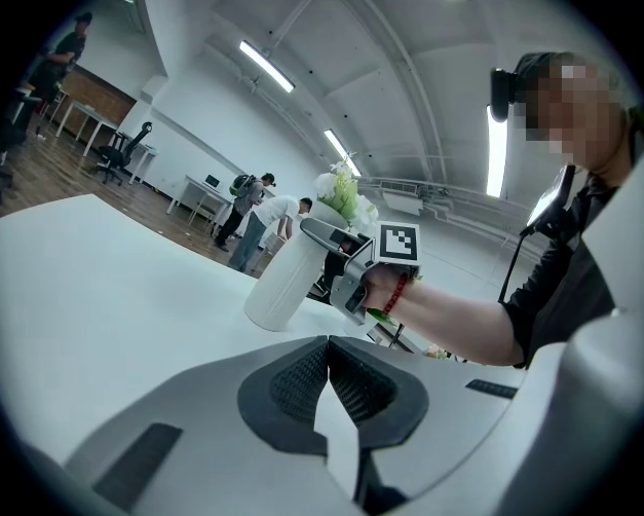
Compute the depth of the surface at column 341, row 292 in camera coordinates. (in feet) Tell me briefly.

Depth: 0.7 ft.

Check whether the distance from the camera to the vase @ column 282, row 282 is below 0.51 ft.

no

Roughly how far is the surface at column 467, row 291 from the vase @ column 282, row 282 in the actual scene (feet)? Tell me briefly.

The distance is about 11.4 ft.

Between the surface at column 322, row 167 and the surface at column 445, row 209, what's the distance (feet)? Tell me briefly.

Somewhere around 11.5 ft.

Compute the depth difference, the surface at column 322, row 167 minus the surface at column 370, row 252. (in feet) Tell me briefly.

Roughly 13.3 ft farther from the camera.

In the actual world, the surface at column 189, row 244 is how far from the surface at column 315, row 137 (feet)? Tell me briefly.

Best guess: 12.1 ft.

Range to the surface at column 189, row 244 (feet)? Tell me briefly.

It's roughly 6.1 ft from the lens.

